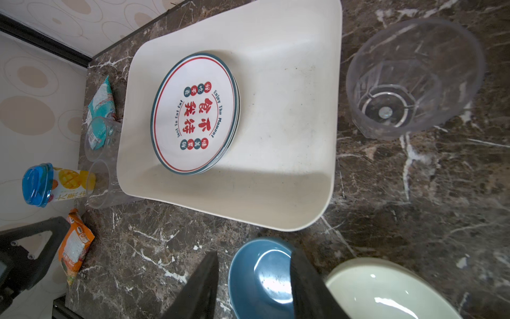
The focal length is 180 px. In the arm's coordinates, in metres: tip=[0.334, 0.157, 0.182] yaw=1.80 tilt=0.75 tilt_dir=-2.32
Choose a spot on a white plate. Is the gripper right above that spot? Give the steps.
White plate: pixel (374, 288)
Going straight down, the gripper lands at: (296, 225)
Gap right in the picture ≈ 0.064 m
Gap up in the picture ≈ -0.051 m
Picture right, in the arm's axes = (cos(yaw), sin(yaw)) = (cos(1.80), sin(1.80)) = (-0.227, 0.974)
Picture up, in the arm's axes = (-sin(yaw), cos(yaw)) = (-0.974, -0.227)
Move = gap right × picture right + gap up × picture up = 0.064 × (-0.227, 0.974) + (-0.051) × (-0.974, -0.227) = (0.035, 0.074) m
Target = tip + move = (0.334, 0.157) + (0.035, 0.074) = (0.369, 0.231) m
Length of the move = √(0.035² + 0.074²) = 0.082 m
Lined up (within 0.02 m)? 0.082 ≥ 0.02, so no
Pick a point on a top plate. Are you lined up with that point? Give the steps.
Top plate: pixel (195, 108)
Going straight down, the gripper lands at: (296, 225)
Gap right in the picture ≈ -0.192 m
Gap up in the picture ≈ 0.167 m
Picture right, in the arm's axes = (cos(yaw), sin(yaw)) = (cos(1.80), sin(1.80)) = (-0.227, 0.974)
Picture up, in the arm's axes = (-sin(yaw), cos(yaw)) = (-0.974, -0.227)
Move = gap right × picture right + gap up × picture up = -0.192 × (-0.227, 0.974) + 0.167 × (-0.974, -0.227) = (-0.119, -0.225) m
Target = tip + move = (0.334, 0.157) + (-0.119, -0.225) = (0.215, -0.068) m
Length of the move = √((-0.119)² + (-0.225)²) = 0.255 m
Lined up (within 0.02 m)? 0.255 ≥ 0.02, so no
